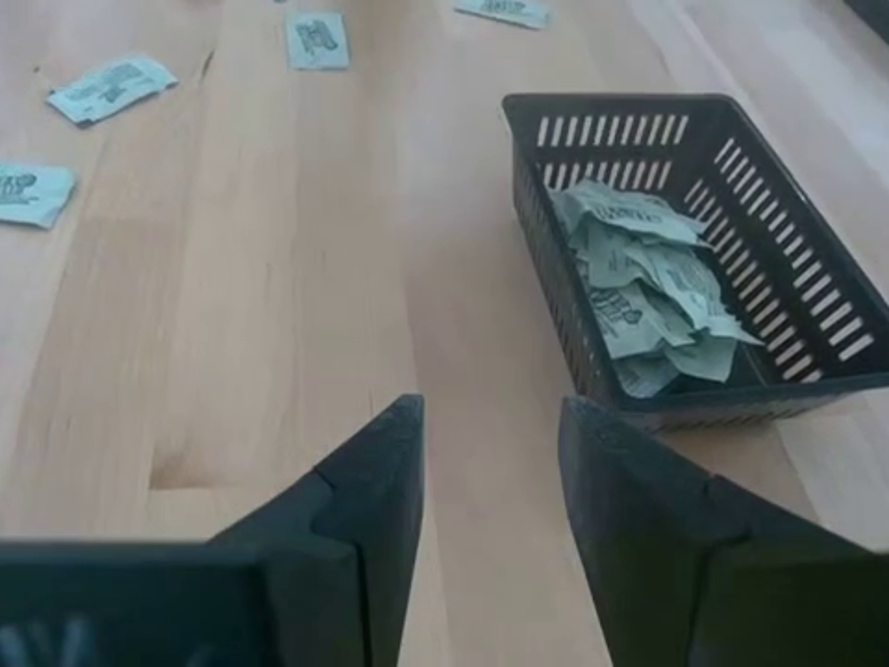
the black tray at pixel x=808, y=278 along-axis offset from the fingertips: 13.0 centimetres
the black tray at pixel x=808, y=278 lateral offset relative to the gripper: right by 13.4 centimetres
